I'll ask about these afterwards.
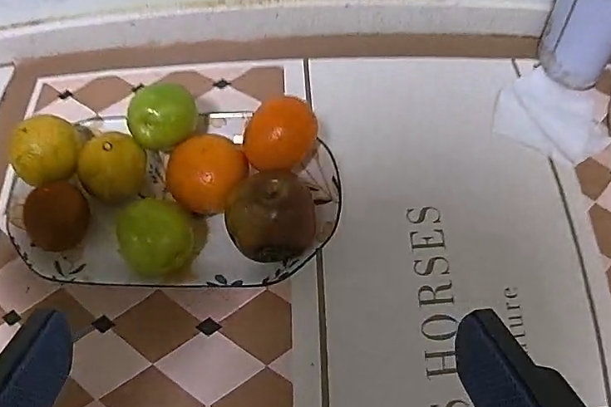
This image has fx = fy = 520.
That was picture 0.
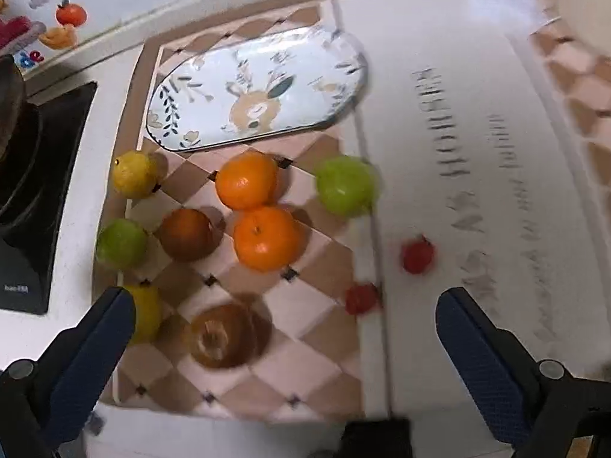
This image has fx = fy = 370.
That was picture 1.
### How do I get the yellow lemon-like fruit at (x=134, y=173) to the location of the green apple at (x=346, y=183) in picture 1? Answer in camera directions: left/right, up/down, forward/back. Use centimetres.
22.8 cm right; 1.2 cm down; 8.5 cm back

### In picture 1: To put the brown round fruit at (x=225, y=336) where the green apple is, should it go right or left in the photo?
right

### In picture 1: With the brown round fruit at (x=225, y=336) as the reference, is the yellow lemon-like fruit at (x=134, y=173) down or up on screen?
up

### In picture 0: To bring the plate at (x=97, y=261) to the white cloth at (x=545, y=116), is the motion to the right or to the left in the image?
right

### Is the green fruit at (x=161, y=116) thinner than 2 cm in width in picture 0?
nope

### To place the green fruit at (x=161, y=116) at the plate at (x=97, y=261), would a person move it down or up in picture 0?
down

